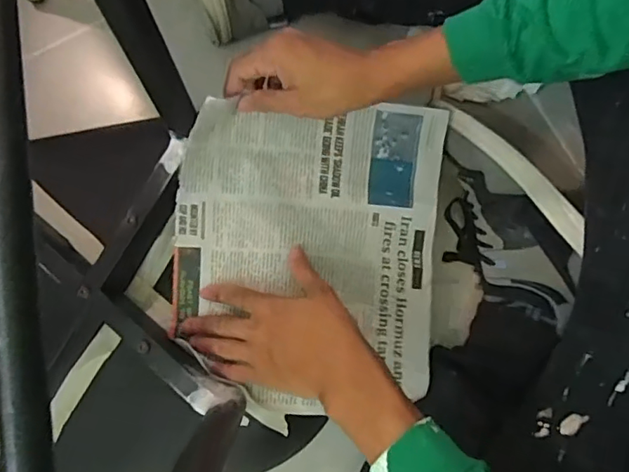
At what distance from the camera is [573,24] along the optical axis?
39.2cm

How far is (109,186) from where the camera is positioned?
1.942ft

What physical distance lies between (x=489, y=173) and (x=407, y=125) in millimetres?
98

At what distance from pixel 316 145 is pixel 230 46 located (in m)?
0.210

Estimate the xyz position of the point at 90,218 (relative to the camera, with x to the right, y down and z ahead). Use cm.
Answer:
(-24.3, -1.9, 58.5)

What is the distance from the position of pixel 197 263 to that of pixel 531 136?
1.354 ft

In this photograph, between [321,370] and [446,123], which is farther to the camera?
[446,123]

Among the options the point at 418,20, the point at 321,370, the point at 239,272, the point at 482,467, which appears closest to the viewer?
the point at 482,467

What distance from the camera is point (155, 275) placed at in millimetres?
553

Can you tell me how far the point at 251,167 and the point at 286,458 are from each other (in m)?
0.313

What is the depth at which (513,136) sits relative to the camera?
641 millimetres

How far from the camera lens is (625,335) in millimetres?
422

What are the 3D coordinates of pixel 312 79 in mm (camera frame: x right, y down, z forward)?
(-2, -133, 455)

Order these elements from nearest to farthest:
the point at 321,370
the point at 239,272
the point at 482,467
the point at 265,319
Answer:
the point at 482,467
the point at 321,370
the point at 265,319
the point at 239,272

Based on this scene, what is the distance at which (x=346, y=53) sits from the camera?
0.460m

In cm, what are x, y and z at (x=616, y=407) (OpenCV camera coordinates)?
(23.5, 13.3, 41.8)

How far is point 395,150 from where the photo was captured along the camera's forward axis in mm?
544

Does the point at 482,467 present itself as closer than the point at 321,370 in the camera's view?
Yes

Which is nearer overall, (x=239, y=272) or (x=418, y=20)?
(x=239, y=272)

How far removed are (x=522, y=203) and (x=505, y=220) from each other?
23mm

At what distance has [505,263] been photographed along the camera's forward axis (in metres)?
0.549

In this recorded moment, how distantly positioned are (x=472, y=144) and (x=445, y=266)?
145 mm

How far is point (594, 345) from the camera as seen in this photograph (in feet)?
1.402
